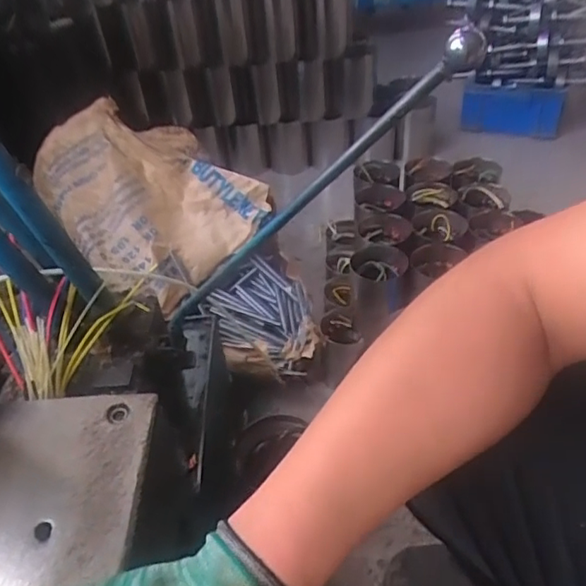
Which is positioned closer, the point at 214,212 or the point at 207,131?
the point at 214,212

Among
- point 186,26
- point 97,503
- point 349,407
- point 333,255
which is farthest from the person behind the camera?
point 186,26

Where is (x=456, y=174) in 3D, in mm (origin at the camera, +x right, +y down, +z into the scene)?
(303, -219, 1039)

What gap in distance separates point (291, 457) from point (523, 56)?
147.2cm

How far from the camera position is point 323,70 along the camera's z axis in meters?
1.693

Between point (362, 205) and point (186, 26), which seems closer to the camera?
point (362, 205)

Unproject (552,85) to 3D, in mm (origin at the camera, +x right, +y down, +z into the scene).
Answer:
(679, -543, 1469)

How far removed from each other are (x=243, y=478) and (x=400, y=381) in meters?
0.391

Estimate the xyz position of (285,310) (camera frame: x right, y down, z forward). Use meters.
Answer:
(-0.014, 0.033, 1.064)

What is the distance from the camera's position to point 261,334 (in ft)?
3.408

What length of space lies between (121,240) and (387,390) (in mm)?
791

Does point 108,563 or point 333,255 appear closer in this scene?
point 108,563

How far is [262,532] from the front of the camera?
1.033ft

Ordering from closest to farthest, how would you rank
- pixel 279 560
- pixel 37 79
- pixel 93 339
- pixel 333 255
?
pixel 279 560
pixel 93 339
pixel 333 255
pixel 37 79

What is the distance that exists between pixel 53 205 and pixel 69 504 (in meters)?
0.785

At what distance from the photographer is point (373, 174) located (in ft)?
3.617

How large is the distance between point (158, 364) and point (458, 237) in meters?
0.526

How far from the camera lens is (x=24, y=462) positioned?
0.437 m

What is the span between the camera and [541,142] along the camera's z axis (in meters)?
1.611

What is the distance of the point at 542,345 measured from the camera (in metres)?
0.347

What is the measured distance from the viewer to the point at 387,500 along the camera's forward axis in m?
0.328

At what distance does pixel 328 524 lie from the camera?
315 mm

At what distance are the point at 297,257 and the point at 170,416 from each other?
71.7 centimetres
